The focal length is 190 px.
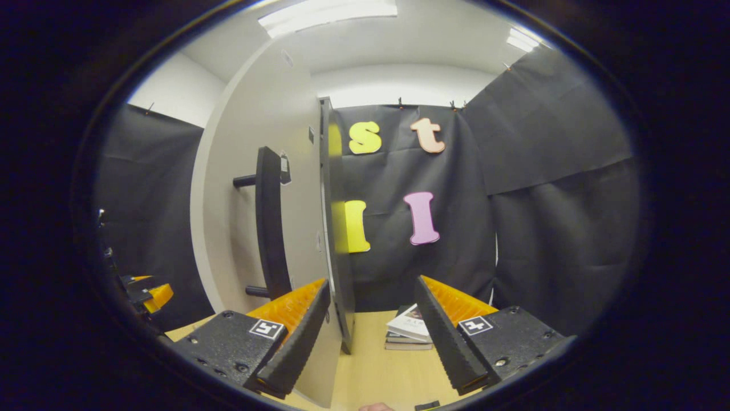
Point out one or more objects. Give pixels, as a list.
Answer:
- open cabinet door (256, 188)

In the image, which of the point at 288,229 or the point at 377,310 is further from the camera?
the point at 377,310

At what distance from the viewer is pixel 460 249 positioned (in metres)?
0.797

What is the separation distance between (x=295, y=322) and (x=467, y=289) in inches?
38.33

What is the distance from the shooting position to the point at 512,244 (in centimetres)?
62.7

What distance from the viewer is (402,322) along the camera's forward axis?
503 mm

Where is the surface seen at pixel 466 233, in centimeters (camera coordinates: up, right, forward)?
(-13.3, 49.1, 79.7)

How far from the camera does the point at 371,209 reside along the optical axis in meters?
0.897

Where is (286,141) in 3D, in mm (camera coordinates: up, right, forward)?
(123, -128, 252)

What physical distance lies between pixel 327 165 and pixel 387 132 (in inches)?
27.54

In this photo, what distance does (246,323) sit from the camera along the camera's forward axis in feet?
0.203

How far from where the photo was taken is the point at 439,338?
76 millimetres

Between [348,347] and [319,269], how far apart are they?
41.0 centimetres

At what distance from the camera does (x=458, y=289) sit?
2.546 feet

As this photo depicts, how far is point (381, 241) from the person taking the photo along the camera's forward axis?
85.8 centimetres

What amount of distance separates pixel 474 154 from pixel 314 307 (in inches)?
40.82

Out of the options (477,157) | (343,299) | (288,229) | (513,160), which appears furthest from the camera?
(477,157)

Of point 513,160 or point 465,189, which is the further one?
point 465,189
